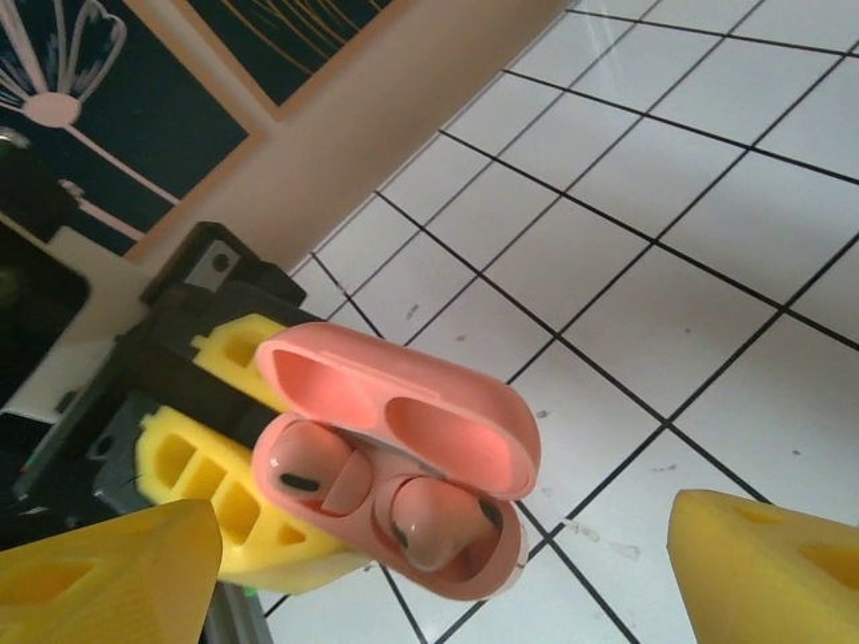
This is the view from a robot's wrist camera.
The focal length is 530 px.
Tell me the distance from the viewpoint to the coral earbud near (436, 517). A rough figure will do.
9 cm
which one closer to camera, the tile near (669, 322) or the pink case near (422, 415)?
the pink case
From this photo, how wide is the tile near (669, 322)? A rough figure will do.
9 cm
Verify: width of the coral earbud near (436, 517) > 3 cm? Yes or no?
no
